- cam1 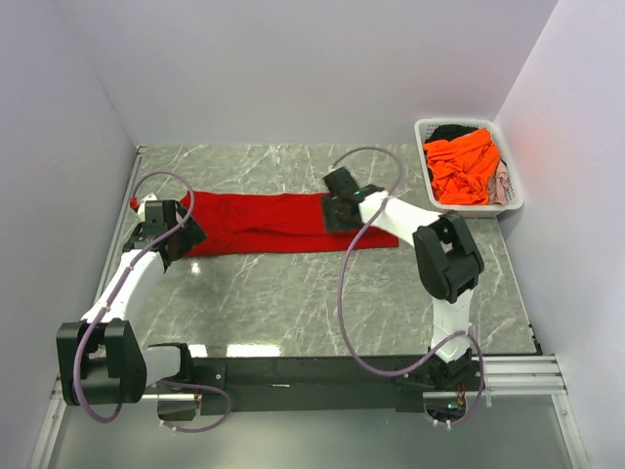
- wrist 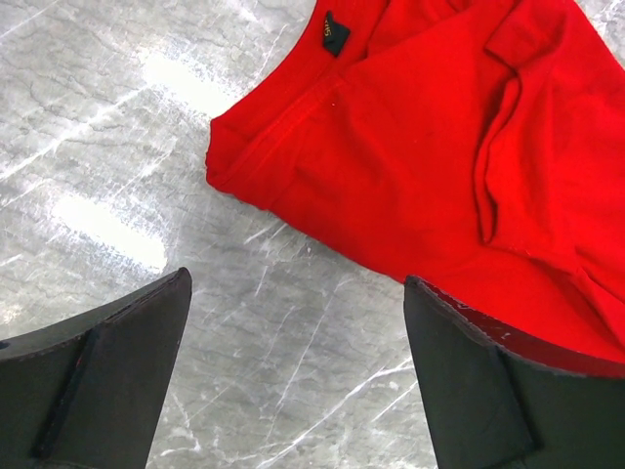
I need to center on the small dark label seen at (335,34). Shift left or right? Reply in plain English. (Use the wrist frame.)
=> The small dark label seen at (335,34)? right.
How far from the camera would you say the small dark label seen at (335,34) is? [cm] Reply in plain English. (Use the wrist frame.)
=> Close to 20.7 centimeters.
